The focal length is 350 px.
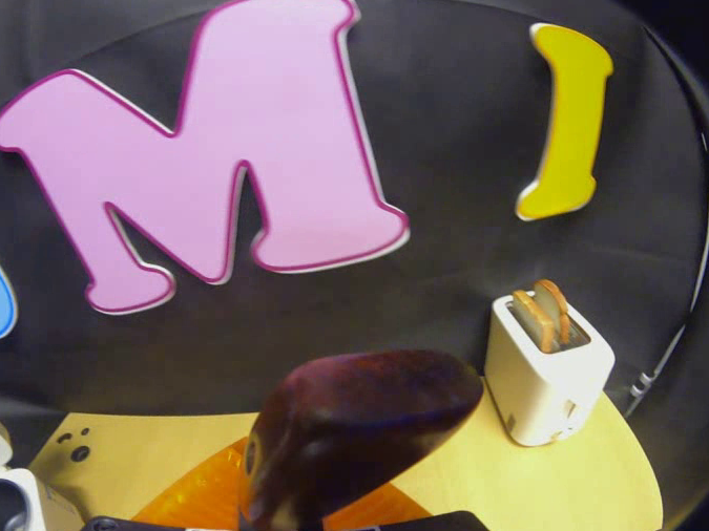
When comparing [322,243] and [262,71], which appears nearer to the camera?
[262,71]

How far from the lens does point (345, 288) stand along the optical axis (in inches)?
14.59

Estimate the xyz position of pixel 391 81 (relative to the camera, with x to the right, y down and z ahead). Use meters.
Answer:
(0.042, -0.176, 0.248)

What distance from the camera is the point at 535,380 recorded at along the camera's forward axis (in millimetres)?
352

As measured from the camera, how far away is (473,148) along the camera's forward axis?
0.977ft

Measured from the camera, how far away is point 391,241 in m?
0.336

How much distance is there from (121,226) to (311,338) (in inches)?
10.57

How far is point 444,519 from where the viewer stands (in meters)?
0.063

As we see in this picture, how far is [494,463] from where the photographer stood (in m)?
0.377

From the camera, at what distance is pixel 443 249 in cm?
36.7

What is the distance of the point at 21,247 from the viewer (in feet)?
0.788

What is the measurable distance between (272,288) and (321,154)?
0.547 ft

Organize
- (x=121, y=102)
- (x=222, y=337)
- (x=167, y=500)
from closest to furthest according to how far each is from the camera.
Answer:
(x=167, y=500) → (x=121, y=102) → (x=222, y=337)

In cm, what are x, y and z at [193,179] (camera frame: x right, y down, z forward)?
(-13.2, -8.7, 25.6)

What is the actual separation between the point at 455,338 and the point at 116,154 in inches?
19.09

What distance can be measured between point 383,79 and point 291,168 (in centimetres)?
12.2

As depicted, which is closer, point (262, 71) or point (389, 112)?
point (262, 71)

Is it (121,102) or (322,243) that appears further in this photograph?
(322,243)

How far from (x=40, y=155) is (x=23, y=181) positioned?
0.043m

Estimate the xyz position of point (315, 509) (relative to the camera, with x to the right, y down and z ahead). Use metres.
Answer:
(-0.005, 0.063, 0.058)

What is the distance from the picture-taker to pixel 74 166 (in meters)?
0.217

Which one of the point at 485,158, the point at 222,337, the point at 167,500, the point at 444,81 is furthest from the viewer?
the point at 222,337

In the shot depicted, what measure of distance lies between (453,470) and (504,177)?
42.3cm
